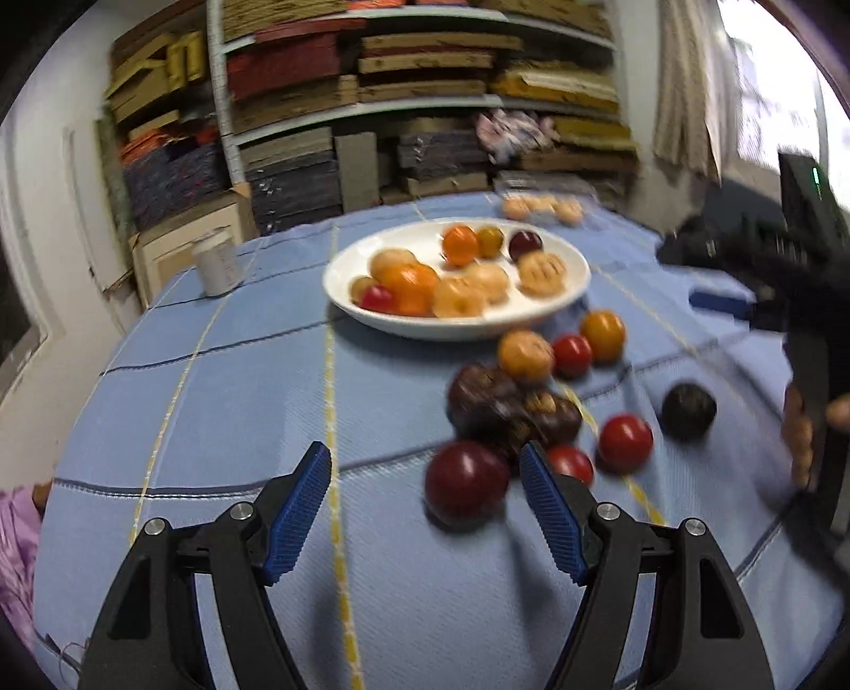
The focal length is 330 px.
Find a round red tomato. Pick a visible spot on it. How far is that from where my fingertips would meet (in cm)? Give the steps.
Where the fingertips would meet: pixel (426, 446), depth ≈ 13.1 cm
Round red tomato: pixel (376, 298), depth ≈ 24.1 cm
Ahead = object depth − fingertip depth = 24.1 − 13.1 = 11.0 cm
Right of the fingertips ≈ -3.8 cm
Down from the fingertips ≈ -8.2 cm
Straight-line distance = √(ahead² + right² + down²) = √(11.0² + (-3.8)² + (-8.2)²) = 14.2 cm
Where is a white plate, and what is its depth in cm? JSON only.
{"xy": [420, 238], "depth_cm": 39.6}
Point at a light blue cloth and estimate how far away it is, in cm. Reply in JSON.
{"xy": [479, 609], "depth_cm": 11.1}
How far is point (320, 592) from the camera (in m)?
0.120
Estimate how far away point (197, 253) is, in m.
0.344
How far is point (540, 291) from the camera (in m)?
0.277
